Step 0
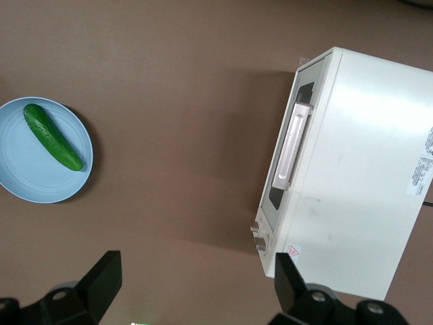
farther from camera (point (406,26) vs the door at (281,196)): point (406,26)
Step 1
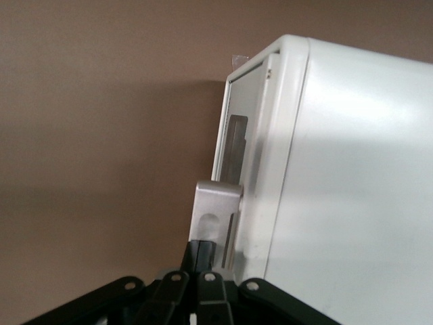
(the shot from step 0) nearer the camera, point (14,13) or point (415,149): point (415,149)
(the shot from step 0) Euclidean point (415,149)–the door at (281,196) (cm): 20.6
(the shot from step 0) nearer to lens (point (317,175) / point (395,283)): point (317,175)
